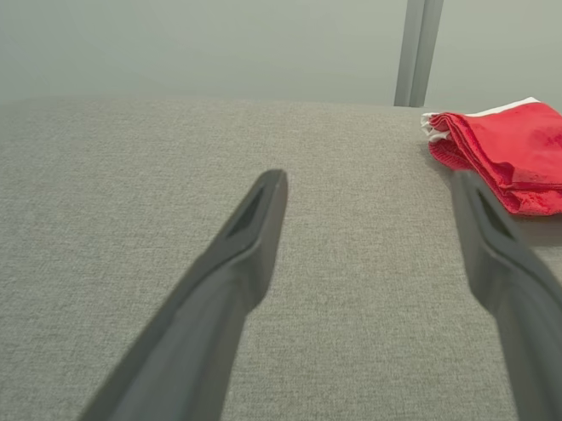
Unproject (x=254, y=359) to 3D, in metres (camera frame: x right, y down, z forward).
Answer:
(-0.013, 0.078, 0.234)

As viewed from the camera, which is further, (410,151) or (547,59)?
(547,59)

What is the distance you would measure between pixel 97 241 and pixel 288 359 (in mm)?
155

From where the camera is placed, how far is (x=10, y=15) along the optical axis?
0.795 m

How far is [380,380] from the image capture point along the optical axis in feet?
0.725

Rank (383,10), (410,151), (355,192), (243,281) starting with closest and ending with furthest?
(243,281), (355,192), (410,151), (383,10)

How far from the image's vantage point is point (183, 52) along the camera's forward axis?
0.802 m

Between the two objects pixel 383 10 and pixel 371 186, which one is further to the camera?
pixel 383 10

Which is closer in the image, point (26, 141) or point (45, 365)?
point (45, 365)

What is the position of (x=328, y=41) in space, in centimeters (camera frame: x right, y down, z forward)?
(8.8, -32.3, 75.8)

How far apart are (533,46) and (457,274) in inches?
27.64

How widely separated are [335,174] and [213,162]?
0.358 ft

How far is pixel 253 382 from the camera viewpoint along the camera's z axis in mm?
226

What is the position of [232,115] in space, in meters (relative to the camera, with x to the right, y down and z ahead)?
(-0.054, -0.107, 0.470)

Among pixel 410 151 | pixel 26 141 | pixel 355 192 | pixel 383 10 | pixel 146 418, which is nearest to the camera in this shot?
pixel 146 418

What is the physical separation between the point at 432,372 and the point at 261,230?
0.590ft

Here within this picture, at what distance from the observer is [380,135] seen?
0.423 metres

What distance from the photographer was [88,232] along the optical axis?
1.021 feet

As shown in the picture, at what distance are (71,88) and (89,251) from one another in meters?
0.689

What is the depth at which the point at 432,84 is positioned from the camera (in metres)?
0.798

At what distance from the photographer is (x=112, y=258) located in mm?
290

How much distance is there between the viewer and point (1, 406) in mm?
225

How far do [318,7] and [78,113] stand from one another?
1.497ft
